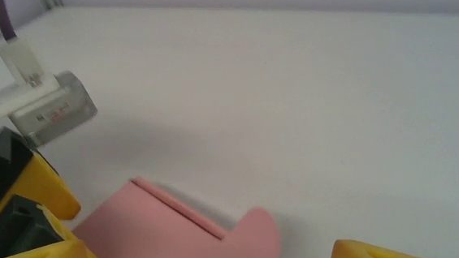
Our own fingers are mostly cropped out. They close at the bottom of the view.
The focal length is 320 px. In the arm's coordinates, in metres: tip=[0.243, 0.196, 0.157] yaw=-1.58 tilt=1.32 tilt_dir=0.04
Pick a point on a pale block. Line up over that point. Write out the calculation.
Pale block: at (54, 108)
Where the gripper would land: below the picture
Offset right in the picture ≈ -0.093 m
Offset up in the picture ≈ 0.100 m
Picture right, in the arm's axes = (cos(yaw), sin(yaw)) = (cos(-1.58), sin(-1.58)) = (-0.009, -1.000)
Picture up, in the arm's axes = (-sin(yaw), cos(yaw)) = (1.000, -0.009)
Move = offset right × picture right + offset up × picture up = -0.093 × (-0.009, -1.000) + 0.100 × (1.000, -0.009) = (0.101, 0.092) m
New position = tip + move = (0.243, 0.196) + (0.101, 0.092) = (0.344, 0.288) m
Length of the move = √(0.101² + 0.092²) = 0.137 m
Lined up already (within 0.02 m)? 0.137 ≥ 0.02, so no
